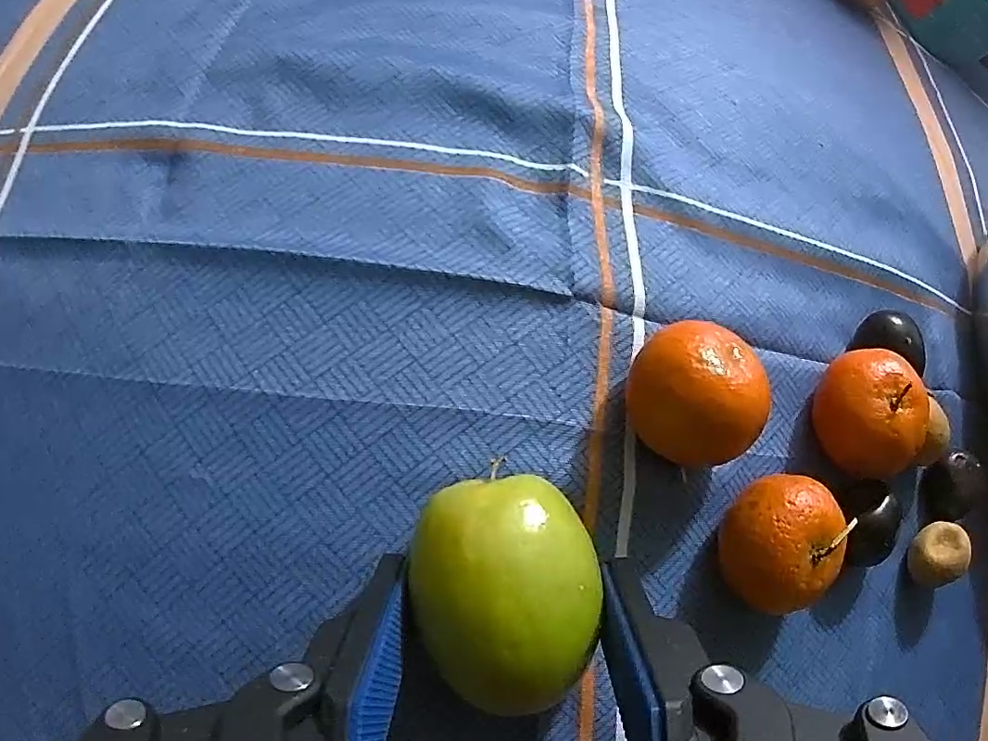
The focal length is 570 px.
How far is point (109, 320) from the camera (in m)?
0.121
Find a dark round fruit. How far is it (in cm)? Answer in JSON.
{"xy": [883, 330], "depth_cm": 15.6}
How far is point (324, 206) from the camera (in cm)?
13.9
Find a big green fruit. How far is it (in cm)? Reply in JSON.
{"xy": [501, 564], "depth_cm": 9.7}
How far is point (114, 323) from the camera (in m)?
0.121
